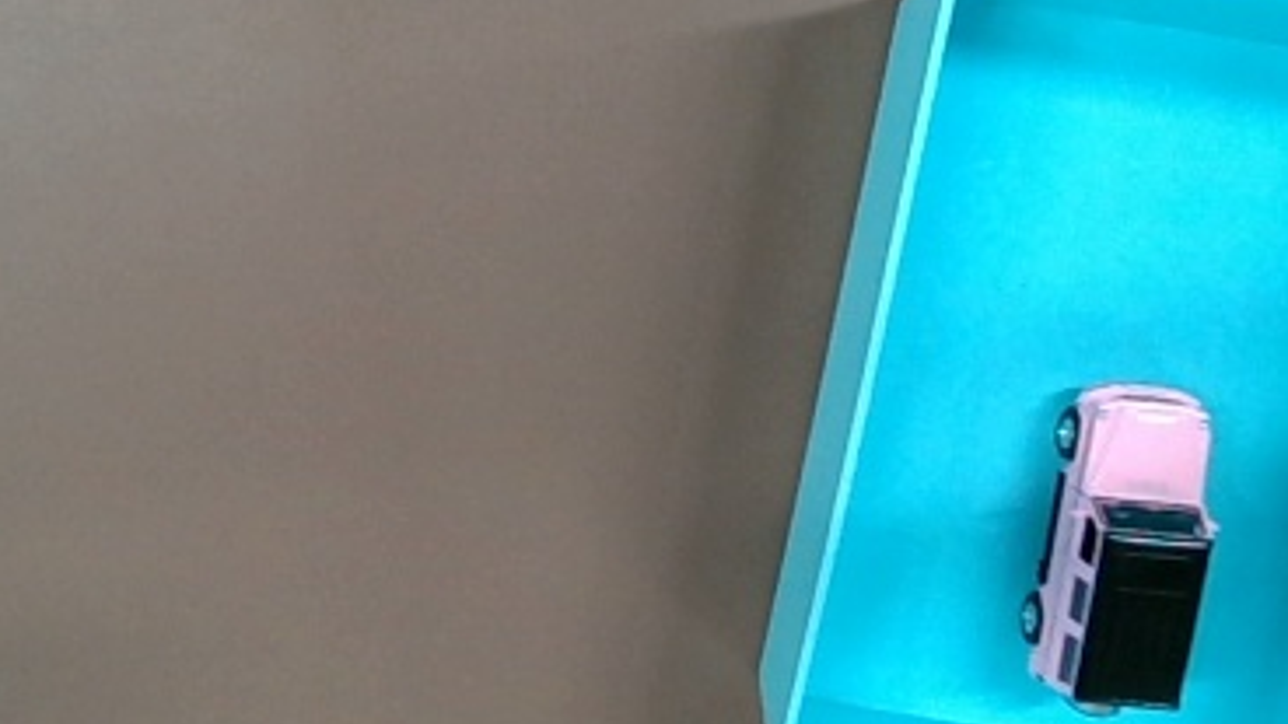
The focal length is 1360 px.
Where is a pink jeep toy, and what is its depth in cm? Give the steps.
Location: (1111, 613)
Endpoints: (1093, 711), (1154, 385)
Apparent size = √((1154 − 1093)² + (711 − 385)²) = 332 px
Actual size ≈ 13.0 cm
Distance from the camera = focal length × actual size / apparent size = 1360 × 13.0 / 332 = 53.3 cm
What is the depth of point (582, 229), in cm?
54.7
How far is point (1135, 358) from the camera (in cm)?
54.7
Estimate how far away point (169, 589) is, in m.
0.58
